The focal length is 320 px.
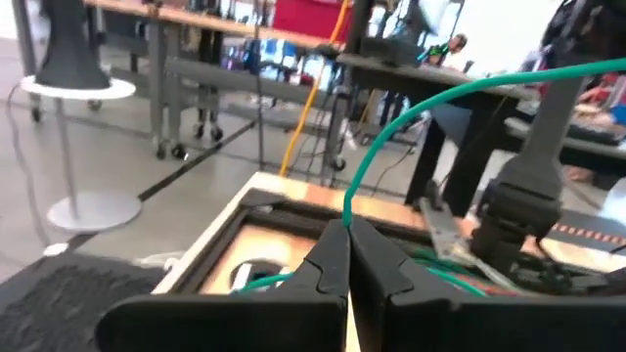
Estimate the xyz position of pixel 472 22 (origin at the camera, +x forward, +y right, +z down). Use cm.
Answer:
(321.6, 161.4, -160.1)

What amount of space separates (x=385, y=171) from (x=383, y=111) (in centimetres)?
103.1

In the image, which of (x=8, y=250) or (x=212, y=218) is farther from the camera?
(x=212, y=218)

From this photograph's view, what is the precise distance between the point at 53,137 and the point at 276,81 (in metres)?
1.710

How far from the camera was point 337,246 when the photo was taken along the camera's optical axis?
82 mm

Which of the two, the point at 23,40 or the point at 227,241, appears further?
the point at 23,40

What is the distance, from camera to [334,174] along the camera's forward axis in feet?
8.131

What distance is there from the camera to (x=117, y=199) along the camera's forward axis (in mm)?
1684

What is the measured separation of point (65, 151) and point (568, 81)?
5.679ft

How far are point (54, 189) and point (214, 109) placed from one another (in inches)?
44.33

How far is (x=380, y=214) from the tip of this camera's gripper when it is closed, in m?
0.454

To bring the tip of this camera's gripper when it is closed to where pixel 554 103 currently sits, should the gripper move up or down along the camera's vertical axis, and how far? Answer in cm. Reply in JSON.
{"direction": "up", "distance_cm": 11.6}

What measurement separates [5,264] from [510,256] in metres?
1.671

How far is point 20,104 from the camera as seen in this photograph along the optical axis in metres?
2.678

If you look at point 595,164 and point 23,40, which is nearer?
point 595,164

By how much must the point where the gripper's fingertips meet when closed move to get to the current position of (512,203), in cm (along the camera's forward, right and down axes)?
(28.9, 23.9, 1.2)

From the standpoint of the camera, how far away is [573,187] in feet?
10.335

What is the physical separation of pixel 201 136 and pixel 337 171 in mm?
1235

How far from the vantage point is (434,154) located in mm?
1228

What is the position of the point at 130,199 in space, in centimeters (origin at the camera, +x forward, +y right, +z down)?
(170.7, -100.4, 11.4)

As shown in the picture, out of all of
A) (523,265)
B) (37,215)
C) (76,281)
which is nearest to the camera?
(523,265)

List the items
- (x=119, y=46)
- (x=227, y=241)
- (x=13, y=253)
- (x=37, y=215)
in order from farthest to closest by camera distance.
(x=119, y=46) → (x=37, y=215) → (x=13, y=253) → (x=227, y=241)

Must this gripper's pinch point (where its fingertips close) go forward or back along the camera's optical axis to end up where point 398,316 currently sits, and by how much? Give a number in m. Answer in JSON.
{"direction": "back", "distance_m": 0.054}

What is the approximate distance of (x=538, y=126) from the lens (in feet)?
1.340

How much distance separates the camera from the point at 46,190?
1.679 metres

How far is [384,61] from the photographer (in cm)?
71.7

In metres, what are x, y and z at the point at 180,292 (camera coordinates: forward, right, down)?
(0.312, -0.134, 0.113)
